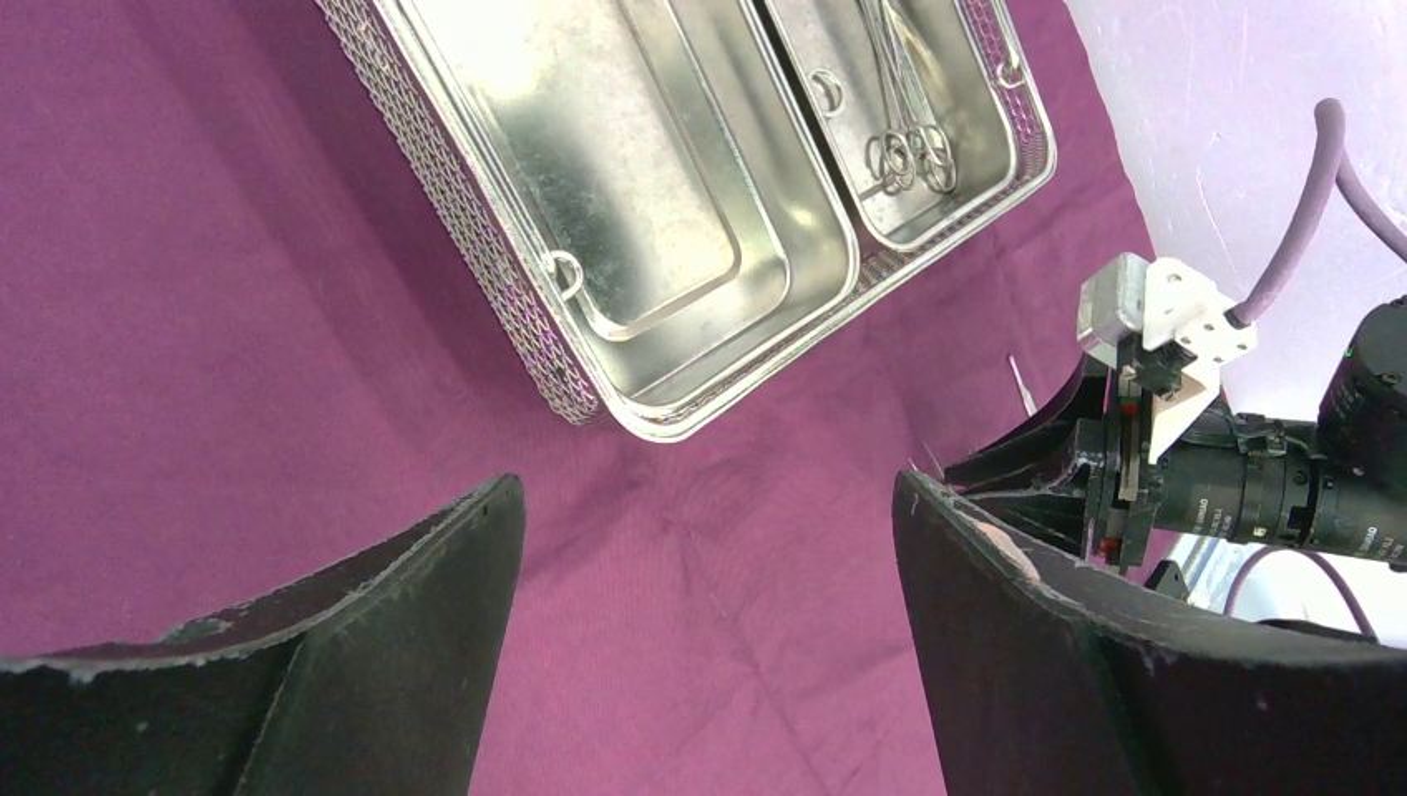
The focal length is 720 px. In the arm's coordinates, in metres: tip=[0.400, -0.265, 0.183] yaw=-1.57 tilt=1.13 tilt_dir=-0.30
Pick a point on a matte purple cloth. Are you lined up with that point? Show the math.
Matte purple cloth: at (266, 388)
Going straight down, the gripper lands at: (487, 505)
Error right in the picture ~ -0.080 m
Error up in the picture ~ 0.040 m
Picture right, in the arm's axes = (cos(yaw), sin(yaw)) = (cos(-1.57), sin(-1.57)) = (0.001, -1.000)
Picture up, in the arm's axes = (-sin(yaw), cos(yaw)) = (1.000, 0.001)
Move = error right * picture right + error up * picture up = -0.080 * (0.001, -1.000) + 0.040 * (1.000, 0.001) = (0.040, 0.080) m
New position = tip + move = (0.400, -0.265) + (0.040, 0.080) = (0.440, -0.185) m
Distance to move = sqrt(0.040**2 + 0.080**2) = 0.089 m
Lined up (within 0.02 m)? 0.089 >= 0.02, so no
